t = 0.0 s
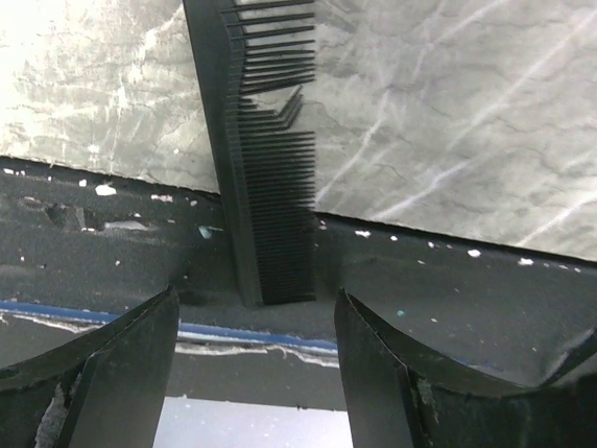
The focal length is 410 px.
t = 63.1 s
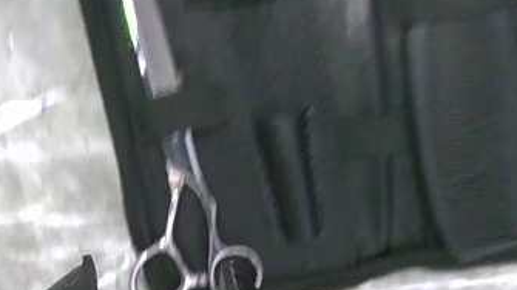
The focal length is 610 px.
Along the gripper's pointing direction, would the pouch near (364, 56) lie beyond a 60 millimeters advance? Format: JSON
{"estimate": true}
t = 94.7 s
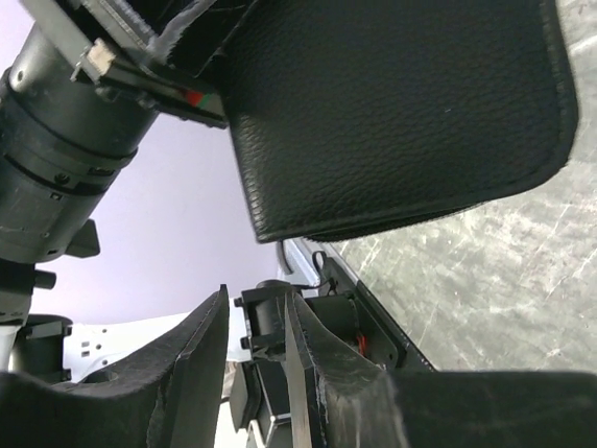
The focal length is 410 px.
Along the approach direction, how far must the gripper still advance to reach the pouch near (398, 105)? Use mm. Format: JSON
{"estimate_mm": 25}
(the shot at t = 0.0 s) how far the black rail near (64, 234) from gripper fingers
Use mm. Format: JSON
{"estimate_mm": 68}
